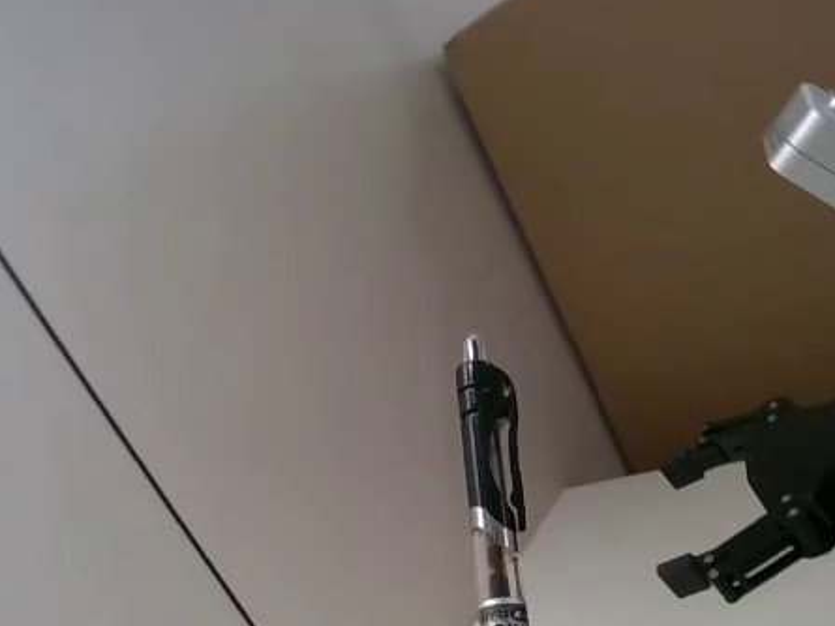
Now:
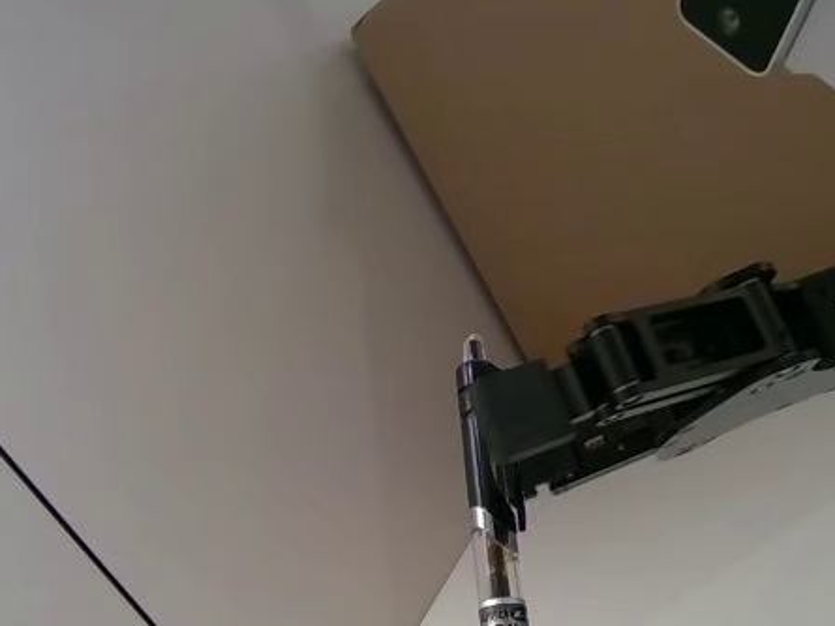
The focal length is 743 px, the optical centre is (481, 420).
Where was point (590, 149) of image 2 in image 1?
[669, 172]
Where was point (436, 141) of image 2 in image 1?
[517, 157]
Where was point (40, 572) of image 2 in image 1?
[137, 536]
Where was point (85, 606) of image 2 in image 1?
[174, 571]
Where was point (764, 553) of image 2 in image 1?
[825, 576]
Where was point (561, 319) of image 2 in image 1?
[627, 337]
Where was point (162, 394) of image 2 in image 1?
[253, 379]
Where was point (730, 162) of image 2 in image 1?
[809, 192]
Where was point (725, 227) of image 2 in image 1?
[798, 256]
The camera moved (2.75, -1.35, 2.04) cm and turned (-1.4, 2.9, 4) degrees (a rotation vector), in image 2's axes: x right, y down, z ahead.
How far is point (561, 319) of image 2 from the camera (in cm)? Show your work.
Same point in image 1: (627, 337)
Lens distortion: small
With the camera's turn undone = (627, 337) rotated by (1.4, -2.9, -4) degrees = (582, 311)
Shift in x = 582 - 561 = 21 px
Pixels from centre = 582 - 481 = 101 px
Depth = (focal length * move right - pixels from centre * move ahead) / shift = (743 * 2.75 - 101 * 2.04) / 21 = (2043.25 - 206.04) / 21 = 1837.21 / 21 = 87.5 cm
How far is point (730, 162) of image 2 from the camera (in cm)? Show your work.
Same point in image 1: (809, 192)
Lens distortion: small
With the camera's turn undone = (809, 192) rotated by (1.4, -2.9, -4) degrees = (751, 156)
Shift in x = 751 - 730 = 21 px
Pixels from centre = 751 - 481 = 270 px
Depth = (focal length * move right - pixels from centre * move ahead) / shift = (743 * 2.75 - 270 * 2.04) / 21 = (2043.25 - 550.8) / 21 = 1492.45 / 21 = 71.1 cm
